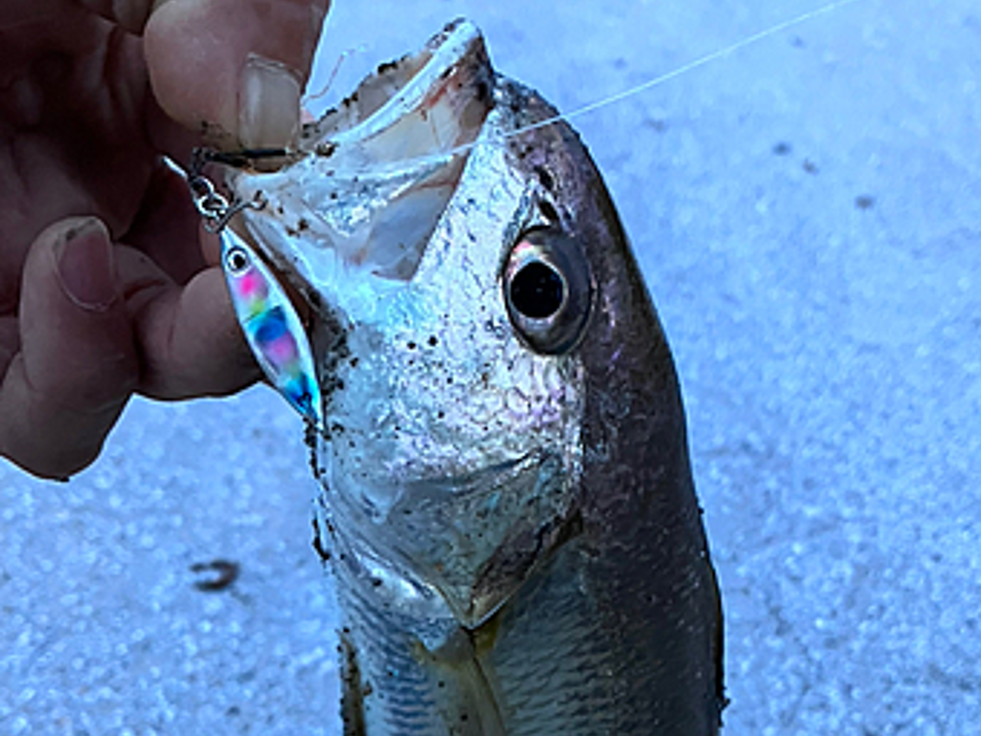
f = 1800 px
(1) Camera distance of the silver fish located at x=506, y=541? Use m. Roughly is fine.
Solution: The camera is 0.27 metres from the silver fish located at x=506, y=541.
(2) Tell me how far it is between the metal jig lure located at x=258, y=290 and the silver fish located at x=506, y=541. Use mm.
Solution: Approximately 51 millimetres.
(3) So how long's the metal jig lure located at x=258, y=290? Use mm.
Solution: Estimated 42 millimetres.
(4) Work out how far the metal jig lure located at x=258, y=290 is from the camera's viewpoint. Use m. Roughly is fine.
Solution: It's about 0.25 metres away.
